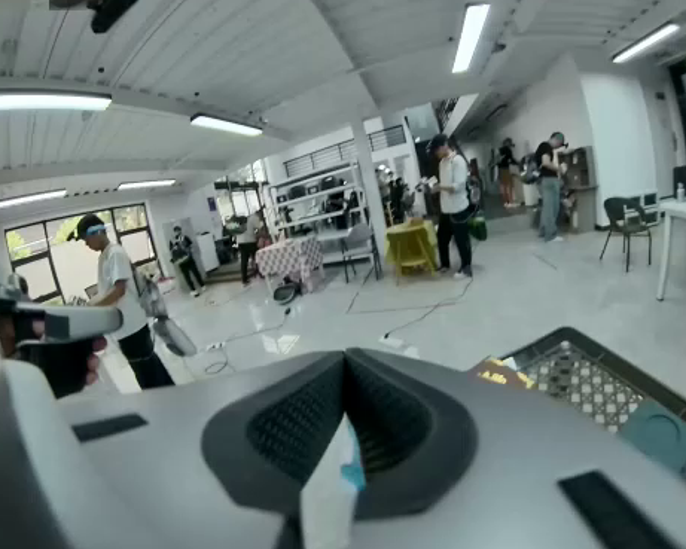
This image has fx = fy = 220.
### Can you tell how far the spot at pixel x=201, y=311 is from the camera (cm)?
Maybe 339.4 cm.

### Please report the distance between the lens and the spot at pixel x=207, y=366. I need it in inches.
Maybe 79.1 in.

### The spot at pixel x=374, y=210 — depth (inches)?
The spot at pixel x=374, y=210 sits about 139.9 in away.

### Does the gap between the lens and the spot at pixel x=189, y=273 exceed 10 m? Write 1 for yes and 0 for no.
0

